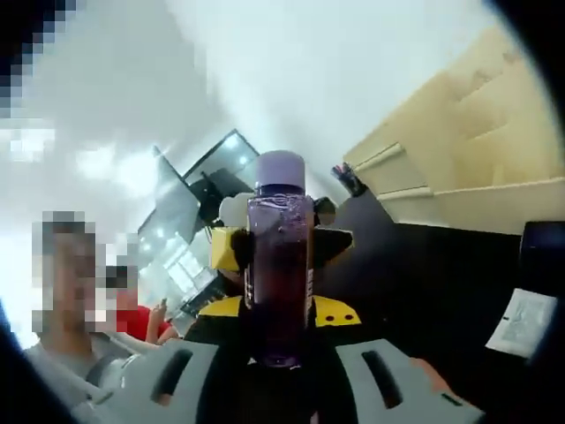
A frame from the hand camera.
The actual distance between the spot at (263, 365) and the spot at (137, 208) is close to 3248 millimetres.
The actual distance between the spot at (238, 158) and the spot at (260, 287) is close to 2820 millimetres.
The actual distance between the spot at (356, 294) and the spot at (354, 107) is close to 490 millimetres.
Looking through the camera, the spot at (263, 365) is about 76 millimetres away.
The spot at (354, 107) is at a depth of 452 millimetres.
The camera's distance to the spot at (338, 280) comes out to 280 millimetres.
